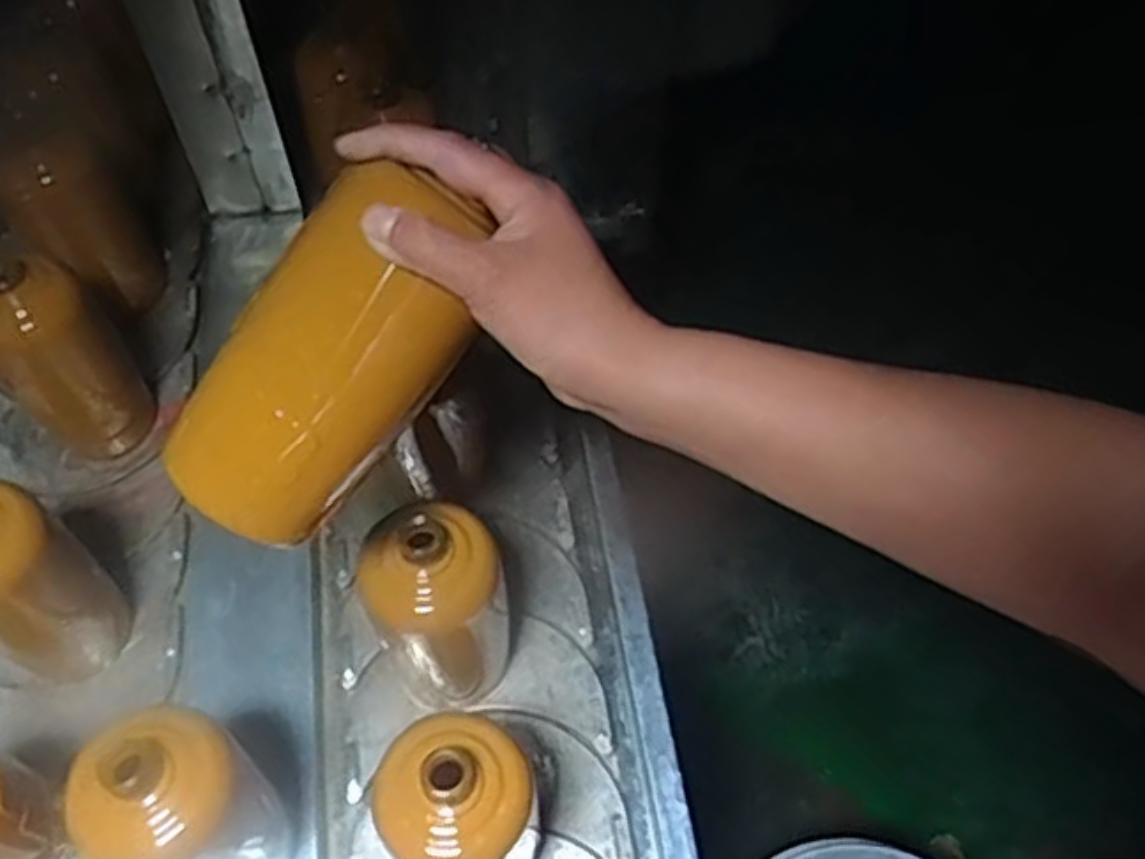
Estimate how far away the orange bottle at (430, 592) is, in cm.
62.8
